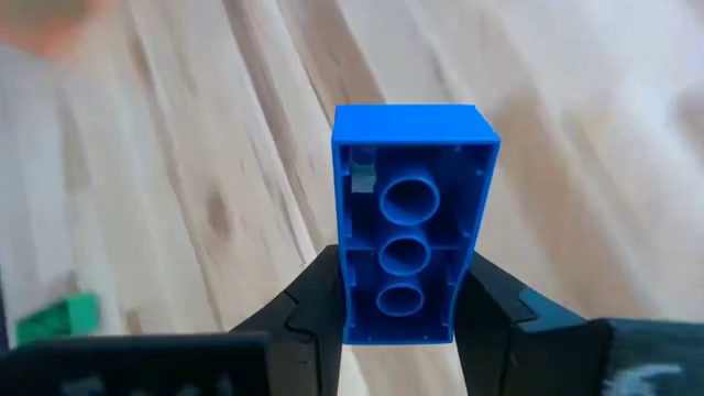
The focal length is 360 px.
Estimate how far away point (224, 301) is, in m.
0.265
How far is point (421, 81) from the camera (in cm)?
24.3
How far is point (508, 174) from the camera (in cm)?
21.8
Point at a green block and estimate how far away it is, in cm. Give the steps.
Location: (69, 318)
Endpoints: (16, 324), (98, 311)
Size in pixels = √((98 - 16)² + (324 - 311)²) = 83 px
Actual size ≈ 6.6 cm
Distance from the camera = focal length × actual size / size in pixels = 360 × 6.6 / 83 = 28.6 cm
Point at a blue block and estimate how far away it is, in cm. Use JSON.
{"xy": [404, 303], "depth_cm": 9.3}
